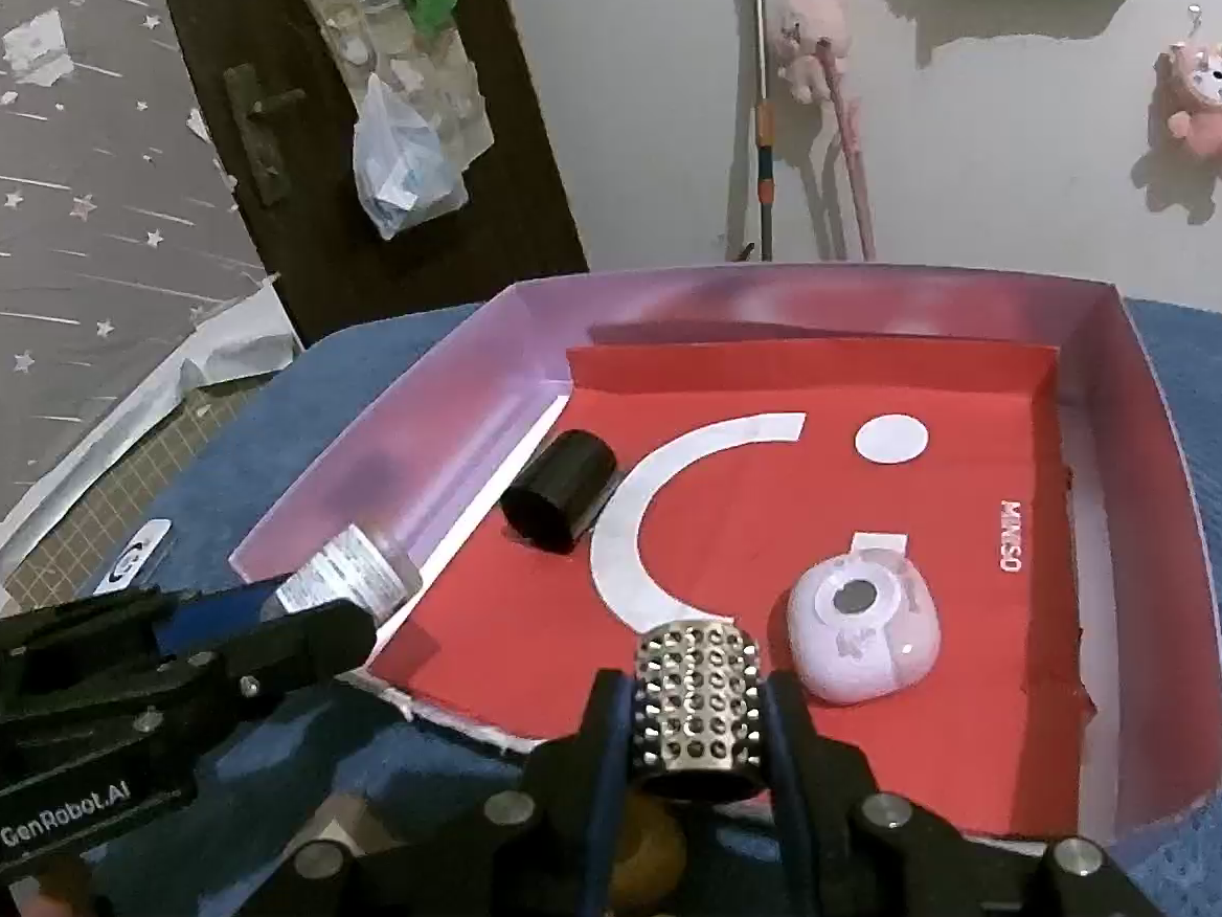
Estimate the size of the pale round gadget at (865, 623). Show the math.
Physical size ≈ 4.5 cm
Opposite edges: (792, 649), (932, 600)
Size in the image = sqrt((932 - 792)^2 + (649 - 600)^2) = 148 px
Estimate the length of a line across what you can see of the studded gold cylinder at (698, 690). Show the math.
Physical size ≈ 3.4 cm
Opposite edges: (698, 620), (698, 800)
Size in the image = 800 - 620 = 180 px
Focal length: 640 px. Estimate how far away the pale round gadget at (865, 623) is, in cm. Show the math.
Distance from the camera = focal length * physical size / size in the image = 640 * 4.5 / 148 = 19.5 cm
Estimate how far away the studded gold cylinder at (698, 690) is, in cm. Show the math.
Distance from the camera = focal length * physical size / size in the image = 640 * 3.4 / 180 = 12.1 cm
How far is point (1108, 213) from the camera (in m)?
0.952
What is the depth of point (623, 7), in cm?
102.5
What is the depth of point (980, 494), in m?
0.237
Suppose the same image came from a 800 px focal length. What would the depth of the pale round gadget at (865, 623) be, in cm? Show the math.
Distance from the camera = focal length * physical size / size in the image = 800 * 4.5 / 148 = 24.3 cm
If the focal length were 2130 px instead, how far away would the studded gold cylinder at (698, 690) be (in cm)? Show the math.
Distance from the camera = focal length * physical size / size in the image = 2130 * 3.4 / 180 = 40.2 cm
